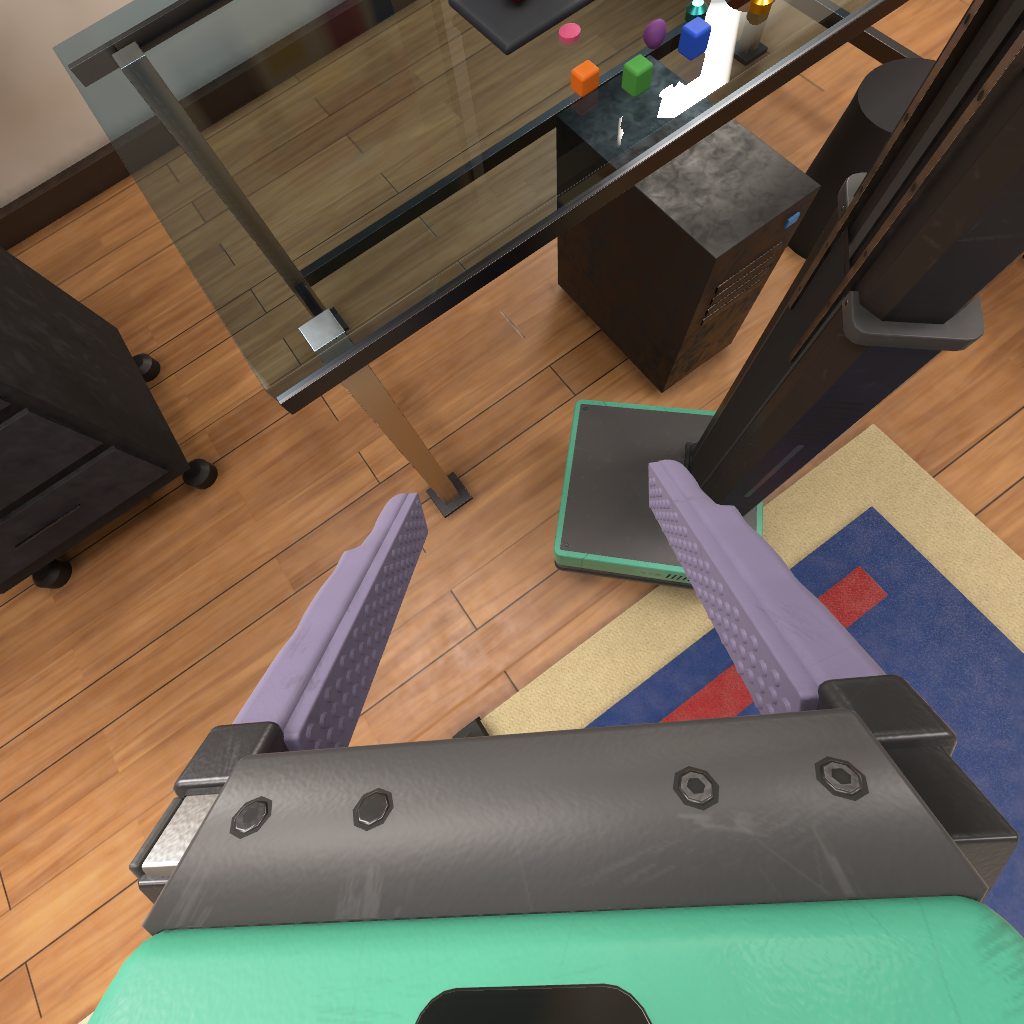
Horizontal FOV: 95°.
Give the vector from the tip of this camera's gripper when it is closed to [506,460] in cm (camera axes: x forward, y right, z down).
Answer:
(120.4, -2.4, -14.7)

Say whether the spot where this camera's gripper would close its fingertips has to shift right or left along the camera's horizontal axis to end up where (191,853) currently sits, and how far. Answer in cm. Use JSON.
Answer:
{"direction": "left", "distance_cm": 4.4}

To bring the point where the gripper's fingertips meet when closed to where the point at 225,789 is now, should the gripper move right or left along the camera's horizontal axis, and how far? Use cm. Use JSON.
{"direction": "left", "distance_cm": 4.5}

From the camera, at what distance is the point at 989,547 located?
1.160m

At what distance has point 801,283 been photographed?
0.539 metres

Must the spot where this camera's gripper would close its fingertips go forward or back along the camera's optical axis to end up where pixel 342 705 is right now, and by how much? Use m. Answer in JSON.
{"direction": "back", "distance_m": 0.073}

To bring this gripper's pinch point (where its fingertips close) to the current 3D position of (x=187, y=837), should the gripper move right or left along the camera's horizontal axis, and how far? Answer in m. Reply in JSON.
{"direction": "left", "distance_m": 0.052}

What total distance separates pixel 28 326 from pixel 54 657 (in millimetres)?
923

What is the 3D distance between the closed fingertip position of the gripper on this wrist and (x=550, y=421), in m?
1.256

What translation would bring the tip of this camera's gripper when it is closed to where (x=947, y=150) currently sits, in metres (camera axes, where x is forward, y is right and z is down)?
(0.152, 0.290, -0.243)

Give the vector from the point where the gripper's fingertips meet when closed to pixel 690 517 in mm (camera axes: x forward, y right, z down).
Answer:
(-44, 39, 6)

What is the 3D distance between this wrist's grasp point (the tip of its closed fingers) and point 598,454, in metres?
0.951

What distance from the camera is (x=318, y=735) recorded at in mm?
85

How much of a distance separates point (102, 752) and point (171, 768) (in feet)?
0.700

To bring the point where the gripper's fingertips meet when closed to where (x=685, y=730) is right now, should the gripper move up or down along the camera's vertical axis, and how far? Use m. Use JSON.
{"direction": "down", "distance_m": 0.032}

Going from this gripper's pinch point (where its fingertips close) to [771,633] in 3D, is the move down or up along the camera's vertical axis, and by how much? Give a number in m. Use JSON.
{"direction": "down", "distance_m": 0.027}

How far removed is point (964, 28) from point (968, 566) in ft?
4.134

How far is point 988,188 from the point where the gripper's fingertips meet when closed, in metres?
0.393

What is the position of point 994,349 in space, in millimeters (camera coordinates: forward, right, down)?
(1309, 1353, -456)

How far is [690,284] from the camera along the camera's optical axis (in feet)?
3.203
